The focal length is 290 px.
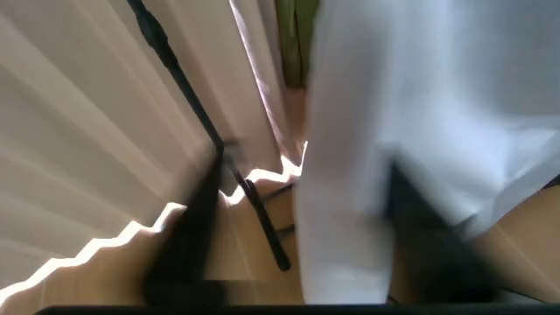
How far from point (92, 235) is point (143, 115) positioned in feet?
2.059

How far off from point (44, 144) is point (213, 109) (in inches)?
17.90

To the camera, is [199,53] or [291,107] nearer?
[199,53]

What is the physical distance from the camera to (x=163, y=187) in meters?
1.078

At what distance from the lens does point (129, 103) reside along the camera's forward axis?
76.1 cm

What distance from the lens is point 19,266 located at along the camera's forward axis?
44.09 inches

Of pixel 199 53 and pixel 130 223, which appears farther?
pixel 130 223

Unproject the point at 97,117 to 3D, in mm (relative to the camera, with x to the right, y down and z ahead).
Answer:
(-451, -97, 730)

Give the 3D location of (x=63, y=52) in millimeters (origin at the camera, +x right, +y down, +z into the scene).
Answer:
(-437, -214, 592)

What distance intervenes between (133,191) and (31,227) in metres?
0.332

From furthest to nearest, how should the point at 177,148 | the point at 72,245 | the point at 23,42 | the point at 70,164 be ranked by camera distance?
the point at 72,245
the point at 177,148
the point at 70,164
the point at 23,42

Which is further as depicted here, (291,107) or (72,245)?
(72,245)

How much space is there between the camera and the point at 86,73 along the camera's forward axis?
0.642 metres

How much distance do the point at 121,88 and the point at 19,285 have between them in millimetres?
1117

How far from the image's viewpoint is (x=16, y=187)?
2.669 feet

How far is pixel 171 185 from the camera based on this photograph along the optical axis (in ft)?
3.410

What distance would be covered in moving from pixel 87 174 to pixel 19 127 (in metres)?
0.233

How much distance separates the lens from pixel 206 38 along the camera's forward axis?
0.703 meters

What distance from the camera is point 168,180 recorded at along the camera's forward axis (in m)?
1.013

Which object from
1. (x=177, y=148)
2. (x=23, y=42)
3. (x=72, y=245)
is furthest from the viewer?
(x=72, y=245)

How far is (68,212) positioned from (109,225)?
0.553ft

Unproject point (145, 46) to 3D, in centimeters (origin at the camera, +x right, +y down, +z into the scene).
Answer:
(-28.8, -24.3, 63.9)

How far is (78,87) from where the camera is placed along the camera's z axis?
64.3 centimetres
